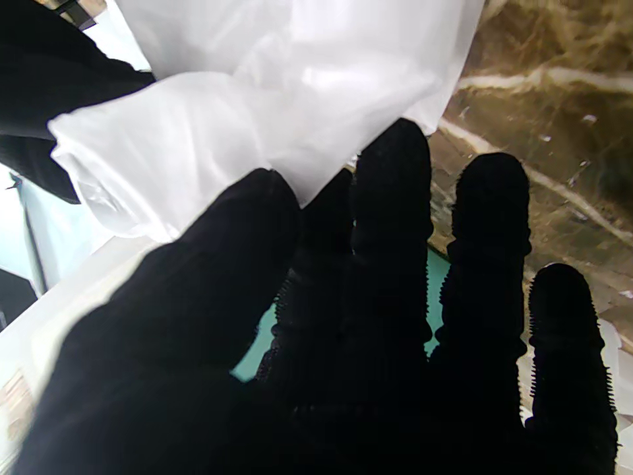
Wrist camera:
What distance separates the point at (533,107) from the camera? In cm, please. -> 8.8 centimetres
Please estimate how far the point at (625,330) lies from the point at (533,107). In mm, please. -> 103 millimetres
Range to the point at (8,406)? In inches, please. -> 33.3 inches
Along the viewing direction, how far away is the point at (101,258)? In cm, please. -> 107.5 centimetres
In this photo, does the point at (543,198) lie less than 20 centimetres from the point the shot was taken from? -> yes
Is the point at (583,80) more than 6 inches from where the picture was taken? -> no
